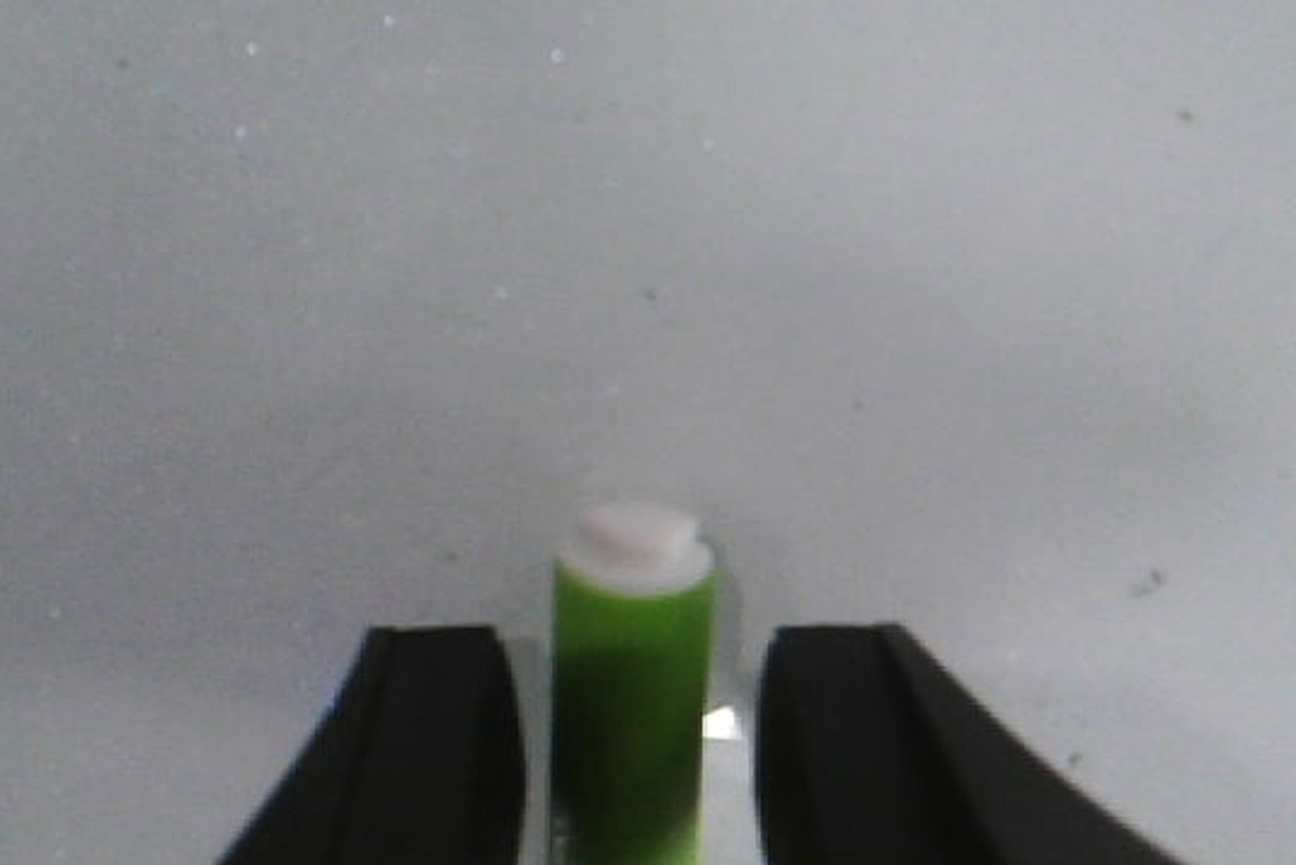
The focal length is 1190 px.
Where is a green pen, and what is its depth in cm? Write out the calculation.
Location: (635, 565)
Opposite edges: (553, 744), (701, 748)
Apparent size = √((701 - 553)² + (748 - 744)²) = 148 px
Physical size ≈ 1.4 cm
Distance = focal length × physical size / apparent size = 1190 × 1.4 / 148 = 11.3 cm
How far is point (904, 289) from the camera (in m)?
0.121
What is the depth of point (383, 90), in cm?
11.5
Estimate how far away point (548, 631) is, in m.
0.126
